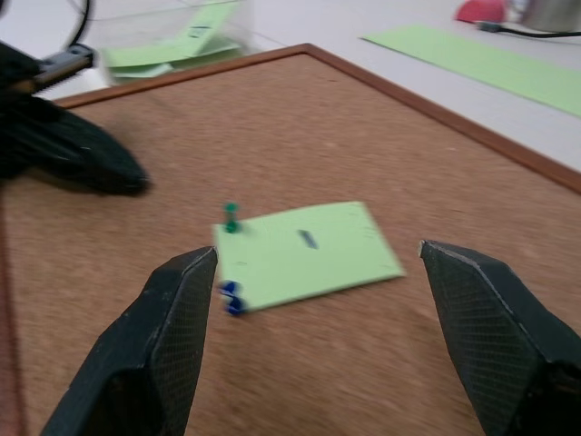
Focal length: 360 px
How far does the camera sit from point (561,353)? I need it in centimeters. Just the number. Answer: 6
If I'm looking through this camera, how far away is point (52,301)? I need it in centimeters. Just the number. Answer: 14
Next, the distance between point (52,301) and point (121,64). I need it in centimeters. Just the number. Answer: 25
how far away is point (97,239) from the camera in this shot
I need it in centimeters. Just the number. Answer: 17
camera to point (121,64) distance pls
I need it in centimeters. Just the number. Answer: 31
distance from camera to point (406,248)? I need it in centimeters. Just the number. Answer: 16
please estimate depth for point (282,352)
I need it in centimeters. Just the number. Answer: 13
